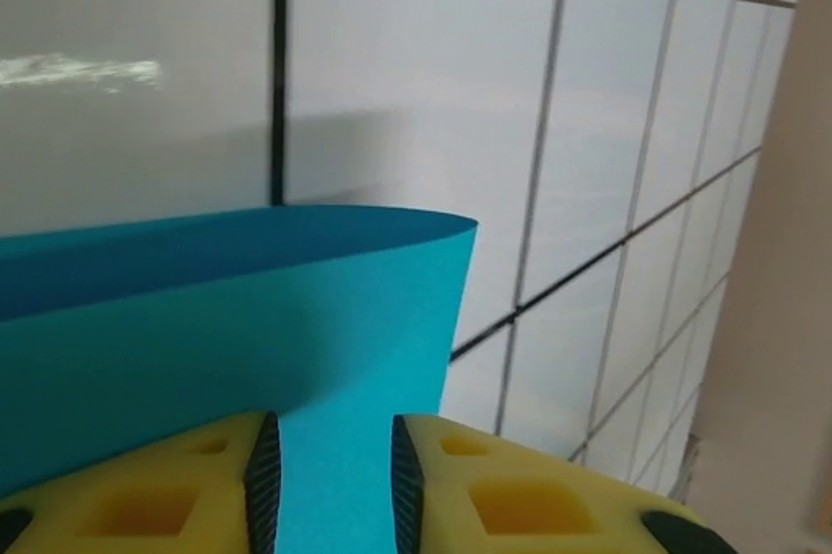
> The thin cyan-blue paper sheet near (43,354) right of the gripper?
no
